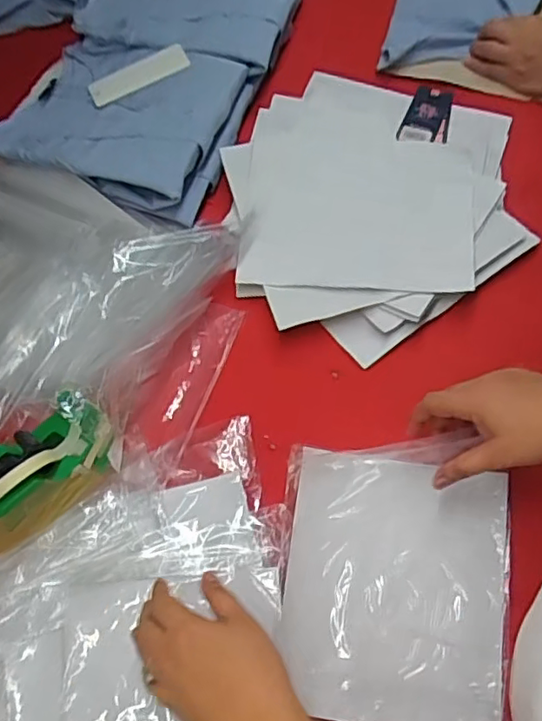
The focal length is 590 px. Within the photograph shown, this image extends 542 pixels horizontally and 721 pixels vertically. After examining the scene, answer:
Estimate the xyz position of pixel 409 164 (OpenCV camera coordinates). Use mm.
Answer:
(161, -219, 763)

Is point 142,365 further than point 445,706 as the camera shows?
Yes

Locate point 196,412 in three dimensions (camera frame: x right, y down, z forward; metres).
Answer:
(-0.080, 0.060, 0.629)

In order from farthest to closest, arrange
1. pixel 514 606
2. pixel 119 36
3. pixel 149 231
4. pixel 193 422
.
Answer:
pixel 119 36, pixel 149 231, pixel 193 422, pixel 514 606

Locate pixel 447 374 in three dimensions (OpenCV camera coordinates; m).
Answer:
(0.190, 0.022, 0.656)

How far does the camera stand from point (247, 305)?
0.699m

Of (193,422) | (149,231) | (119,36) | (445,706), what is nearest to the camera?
(445,706)

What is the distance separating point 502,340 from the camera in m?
0.661

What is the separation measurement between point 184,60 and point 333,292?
0.350 m

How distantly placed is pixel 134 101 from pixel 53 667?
64.5 centimetres

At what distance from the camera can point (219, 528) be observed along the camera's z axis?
55.8 centimetres

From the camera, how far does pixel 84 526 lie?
22.18 inches

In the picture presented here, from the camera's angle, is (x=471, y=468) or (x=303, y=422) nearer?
(x=471, y=468)

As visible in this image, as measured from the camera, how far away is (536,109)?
0.819 m

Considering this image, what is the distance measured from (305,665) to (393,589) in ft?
0.372

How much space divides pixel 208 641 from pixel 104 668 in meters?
0.189

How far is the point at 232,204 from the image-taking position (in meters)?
0.736

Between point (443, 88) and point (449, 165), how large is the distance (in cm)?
13.0

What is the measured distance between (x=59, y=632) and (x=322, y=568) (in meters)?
0.262

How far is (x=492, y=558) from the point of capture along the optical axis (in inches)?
21.86

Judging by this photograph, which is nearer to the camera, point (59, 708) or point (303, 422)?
point (59, 708)

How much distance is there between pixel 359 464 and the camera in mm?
593

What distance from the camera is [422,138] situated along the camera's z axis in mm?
782
